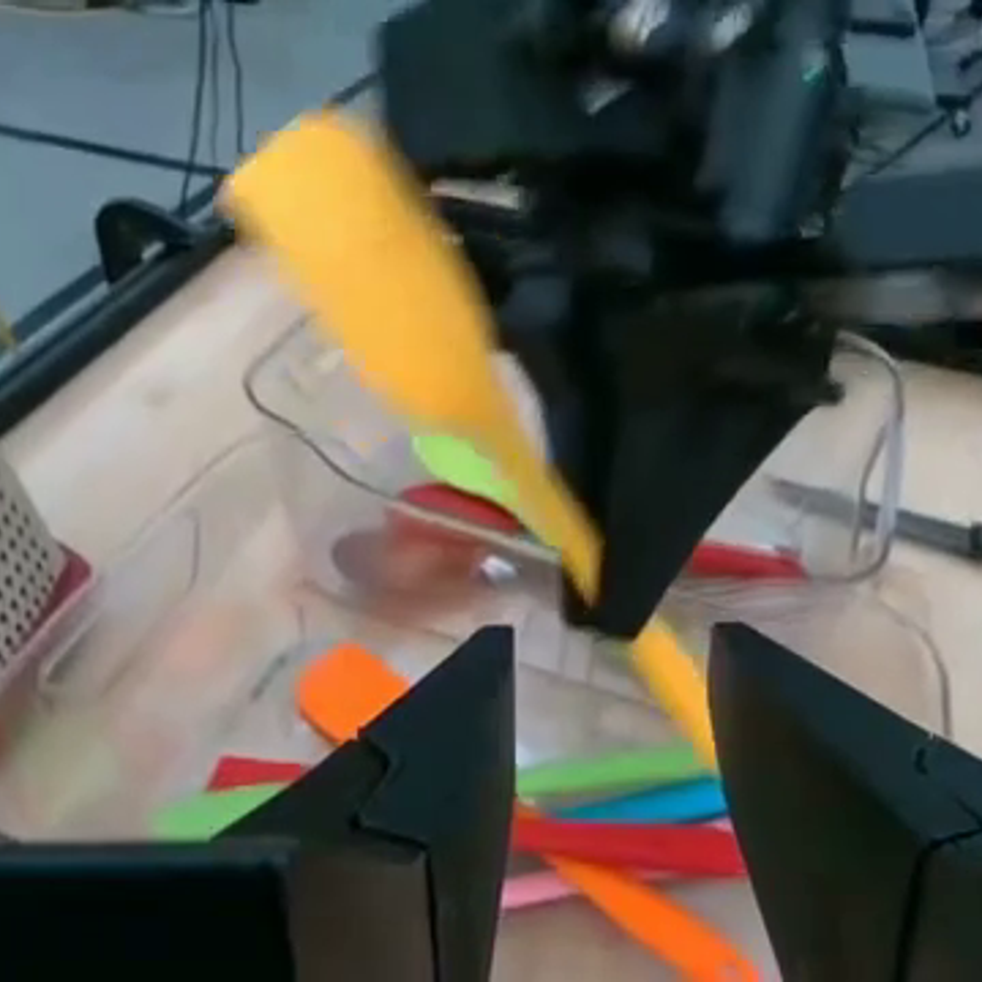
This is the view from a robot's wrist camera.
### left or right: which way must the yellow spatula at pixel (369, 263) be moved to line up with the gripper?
Right.

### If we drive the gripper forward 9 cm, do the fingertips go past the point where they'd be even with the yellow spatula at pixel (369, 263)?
Yes.

